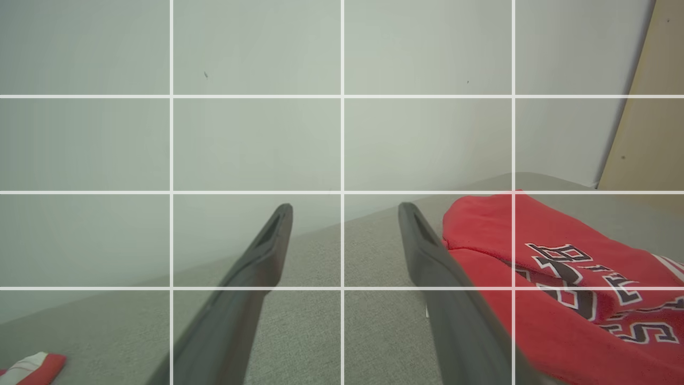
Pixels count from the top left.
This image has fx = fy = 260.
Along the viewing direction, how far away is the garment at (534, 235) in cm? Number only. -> 28.0
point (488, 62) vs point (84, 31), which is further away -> point (488, 62)
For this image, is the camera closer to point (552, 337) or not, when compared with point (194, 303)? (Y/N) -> Y
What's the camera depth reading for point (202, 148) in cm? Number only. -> 43.0
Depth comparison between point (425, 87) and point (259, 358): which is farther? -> point (425, 87)
